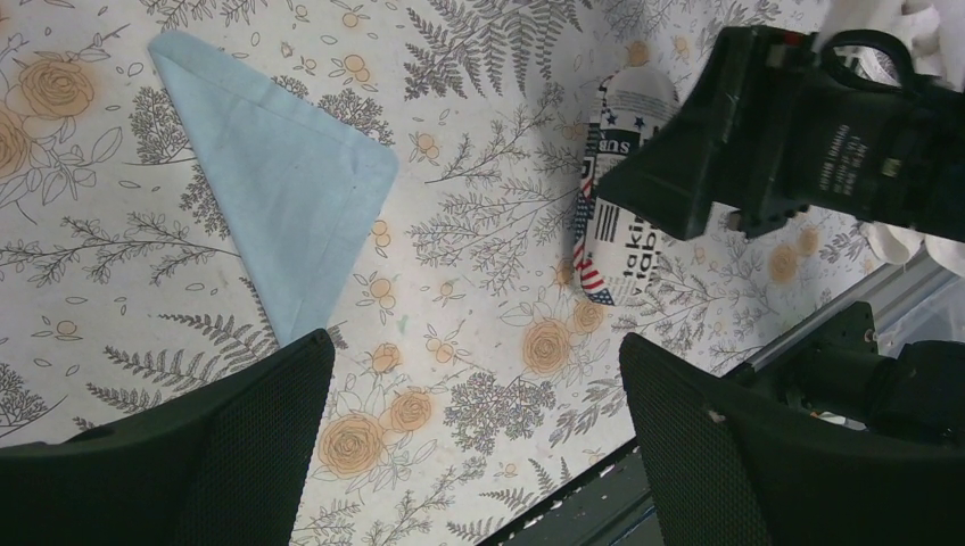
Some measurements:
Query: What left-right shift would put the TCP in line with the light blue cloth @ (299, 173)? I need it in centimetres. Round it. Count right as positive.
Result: -10
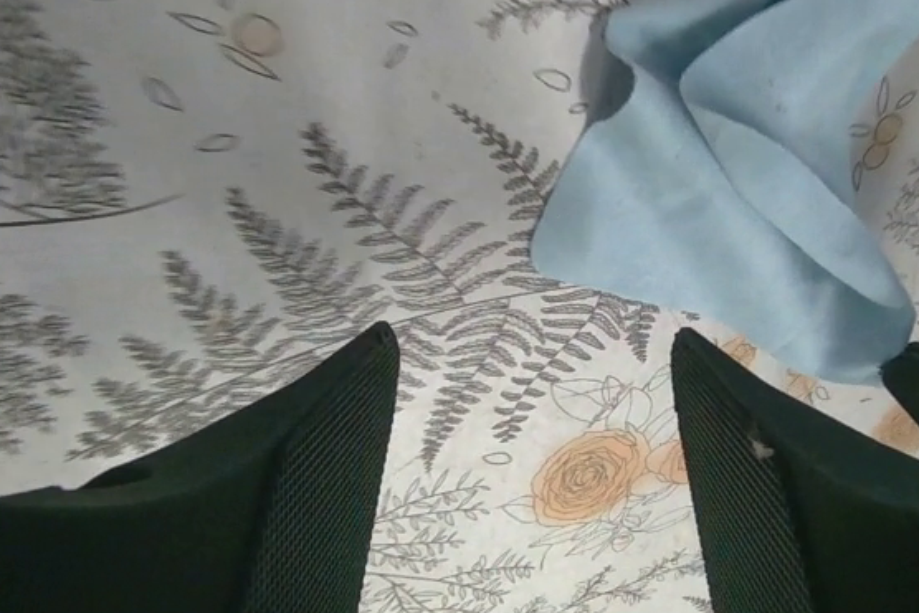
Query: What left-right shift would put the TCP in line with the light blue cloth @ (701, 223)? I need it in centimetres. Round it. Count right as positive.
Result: 4
